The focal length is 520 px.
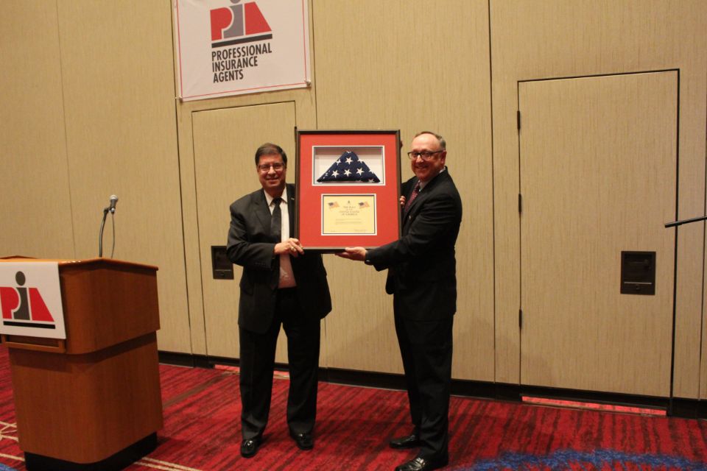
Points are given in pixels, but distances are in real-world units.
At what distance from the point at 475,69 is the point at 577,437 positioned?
2190mm

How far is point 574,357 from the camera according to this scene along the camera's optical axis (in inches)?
124

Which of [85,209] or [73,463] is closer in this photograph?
[73,463]

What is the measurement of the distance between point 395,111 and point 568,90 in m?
1.06

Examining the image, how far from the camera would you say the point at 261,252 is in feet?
7.99

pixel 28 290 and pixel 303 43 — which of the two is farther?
pixel 303 43

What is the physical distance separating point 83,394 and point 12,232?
3496 millimetres

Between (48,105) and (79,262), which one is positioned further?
(48,105)

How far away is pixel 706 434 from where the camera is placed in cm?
272

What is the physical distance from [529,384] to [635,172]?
1.42 m

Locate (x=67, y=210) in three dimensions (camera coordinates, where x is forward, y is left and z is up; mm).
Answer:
(4625, 2554, 220)

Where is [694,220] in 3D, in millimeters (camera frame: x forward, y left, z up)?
(2170, -1426, 63)

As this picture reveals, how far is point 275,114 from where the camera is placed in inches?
147

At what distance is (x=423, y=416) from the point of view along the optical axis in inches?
96.2

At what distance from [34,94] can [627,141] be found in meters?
4.81

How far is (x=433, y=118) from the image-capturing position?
3342 millimetres

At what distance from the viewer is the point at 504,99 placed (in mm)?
3176

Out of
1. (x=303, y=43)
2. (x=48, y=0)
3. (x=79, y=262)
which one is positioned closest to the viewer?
(x=79, y=262)

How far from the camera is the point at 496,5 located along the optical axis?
3146 millimetres

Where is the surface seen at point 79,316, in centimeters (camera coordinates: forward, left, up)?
(225, 119, -35)

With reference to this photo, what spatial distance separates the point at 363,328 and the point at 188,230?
1.63 meters

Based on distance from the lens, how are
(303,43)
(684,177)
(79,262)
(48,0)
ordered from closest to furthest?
(79,262), (684,177), (303,43), (48,0)

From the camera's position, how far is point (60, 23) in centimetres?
445
